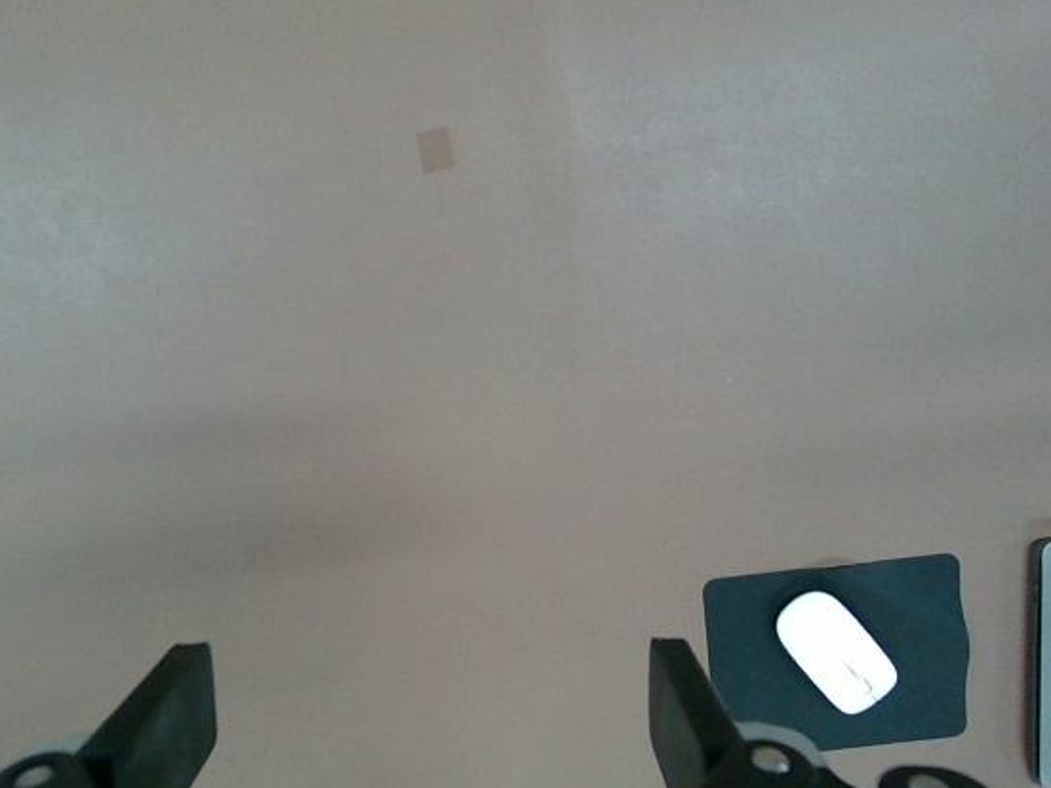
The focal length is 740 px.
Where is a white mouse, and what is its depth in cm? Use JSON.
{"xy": [846, 663], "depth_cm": 57.8}
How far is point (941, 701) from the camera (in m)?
0.602
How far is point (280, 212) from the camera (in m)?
0.547
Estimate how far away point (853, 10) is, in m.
0.524
